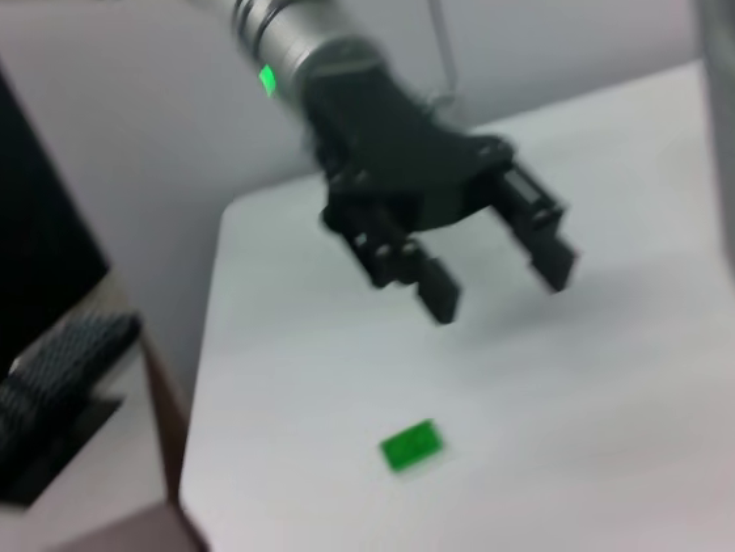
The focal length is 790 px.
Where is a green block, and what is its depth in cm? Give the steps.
Location: (409, 445)
Edge pixels: (384, 459), (439, 432)
Size in the image = sqrt((439 - 384)^2 + (459 - 432)^2) = 61 px
Actual size: about 3.2 cm
Depth = focal length * actual size / size in the image = 790 * 3.2 / 61 = 41.4 cm
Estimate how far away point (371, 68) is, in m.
0.414
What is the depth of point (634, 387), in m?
0.414
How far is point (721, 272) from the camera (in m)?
0.472
